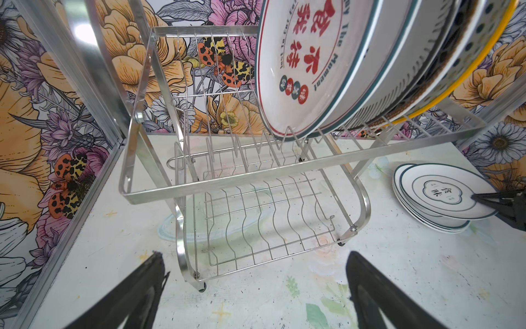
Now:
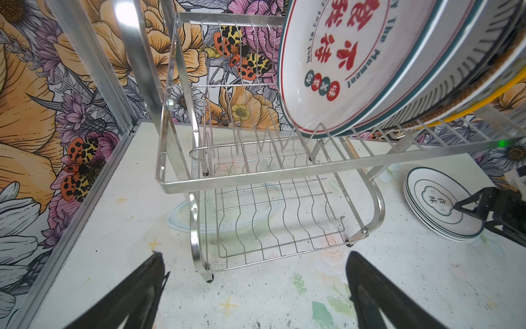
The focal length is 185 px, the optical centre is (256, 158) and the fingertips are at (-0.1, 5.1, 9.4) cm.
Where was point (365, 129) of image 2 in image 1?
[332, 129]
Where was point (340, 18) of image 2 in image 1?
[304, 25]
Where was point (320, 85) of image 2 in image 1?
[292, 90]
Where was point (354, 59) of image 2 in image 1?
[318, 63]
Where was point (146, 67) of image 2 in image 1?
[111, 82]
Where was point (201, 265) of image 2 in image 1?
[189, 275]
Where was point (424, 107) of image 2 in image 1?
[386, 105]
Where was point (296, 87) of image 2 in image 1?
[270, 93]
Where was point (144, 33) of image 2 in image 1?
[105, 51]
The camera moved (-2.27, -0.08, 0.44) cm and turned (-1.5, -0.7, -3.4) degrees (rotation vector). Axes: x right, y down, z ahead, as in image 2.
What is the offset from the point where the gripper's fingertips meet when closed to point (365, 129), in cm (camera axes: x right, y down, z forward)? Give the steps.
In image 1: (332, 129)
Lens distortion: small
Without the rotation = (332, 129) rotated by (1.5, 0.7, 3.4) degrees = (337, 129)
Parallax in x = 337 - 365 = -28 px
Pixels from centre = 337 - 256 = 81 px
Depth = (focal length · move right - pixels from centre · move ahead) / parallax = (185 · (-2.27) - 81 · 0.44) / (-28) = (-419.95 - 35.64) / (-28) = -455.59 / (-28) = 16.3 cm
Right of the camera ≈ 9.7 cm
Down from the camera ≈ -2.4 cm
Offset = (right, down, depth) - fingertips = (9.7, -2.4, 16.3) - (-0.1, 5.1, 9.4) = (9.8, -7.5, 6.9) cm
Between the fingers? no
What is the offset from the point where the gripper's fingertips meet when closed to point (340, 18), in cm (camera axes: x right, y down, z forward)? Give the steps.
In image 1: (304, 25)
Lens distortion: small
Without the rotation = (304, 25) rotated by (1.5, 0.7, 3.4) degrees = (316, 20)
Parallax in x = 316 - 340 = -24 px
Pixels from centre = 316 - 256 = 60 px
Depth = (focal length · move right - pixels from centre · move ahead) / parallax = (185 · (-2.27) - 60 · 0.44) / (-24) = (-419.95 - 26.4) / (-24) = -446.35 / (-24) = 18.6 cm
Right of the camera ≈ 8.4 cm
Down from the camera ≈ -13.2 cm
Offset = (right, down, depth) - fingertips = (8.4, -13.2, 18.6) - (-0.1, 5.1, 9.4) = (8.5, -18.3, 9.2) cm
Between the fingers? no
